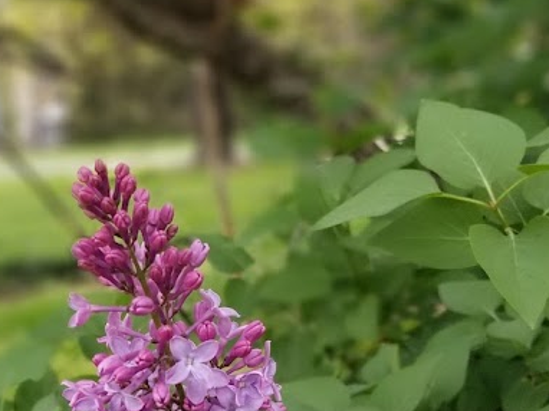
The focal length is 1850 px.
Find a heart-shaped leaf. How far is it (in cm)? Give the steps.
Location: (523, 263)
Endpoints: (490, 226), (543, 308)
Apparent span = sqrt((543 - 490)^2 + (308 - 226)^2) = 98 px
Real span ≈ 4.5 cm
Distance = focal length * real span / apparent span = 1850 * 4.5 / 98 = 84.9 cm
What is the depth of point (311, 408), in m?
0.989
